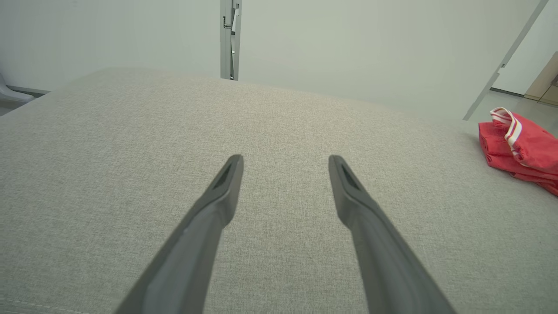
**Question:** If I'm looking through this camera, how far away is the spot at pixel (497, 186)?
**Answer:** 297 millimeters

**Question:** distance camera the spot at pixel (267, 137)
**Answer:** 293 millimeters

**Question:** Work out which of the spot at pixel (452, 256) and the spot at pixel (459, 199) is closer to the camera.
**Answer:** The spot at pixel (452, 256)

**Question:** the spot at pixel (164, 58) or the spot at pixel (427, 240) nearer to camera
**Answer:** The spot at pixel (427, 240)

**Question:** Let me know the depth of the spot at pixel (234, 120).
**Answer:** 313 millimeters

